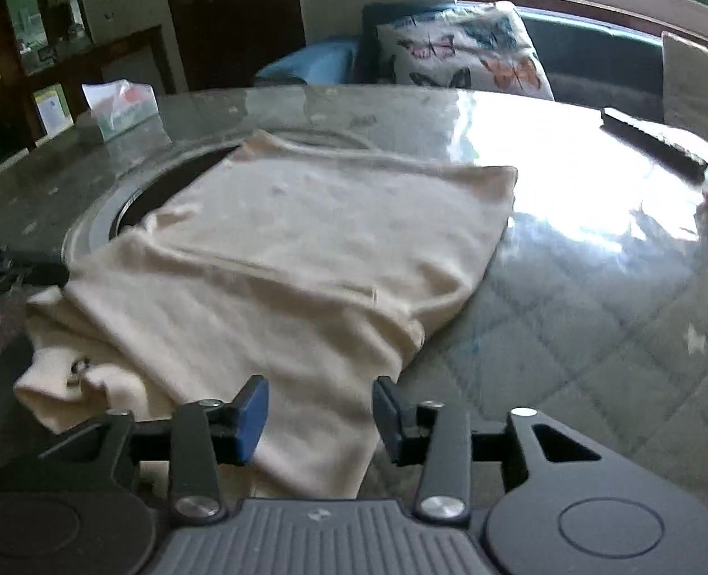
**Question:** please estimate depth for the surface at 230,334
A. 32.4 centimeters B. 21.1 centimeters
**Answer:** B

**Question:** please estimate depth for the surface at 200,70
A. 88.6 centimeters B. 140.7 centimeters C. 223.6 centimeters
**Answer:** C

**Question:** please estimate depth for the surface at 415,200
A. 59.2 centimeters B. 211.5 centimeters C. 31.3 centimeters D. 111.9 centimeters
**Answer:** C

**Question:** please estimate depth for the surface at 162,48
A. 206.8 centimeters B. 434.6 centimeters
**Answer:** A

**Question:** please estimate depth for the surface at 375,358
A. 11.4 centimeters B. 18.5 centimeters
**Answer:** B

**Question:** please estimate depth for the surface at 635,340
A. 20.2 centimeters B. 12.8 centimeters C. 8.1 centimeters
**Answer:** A

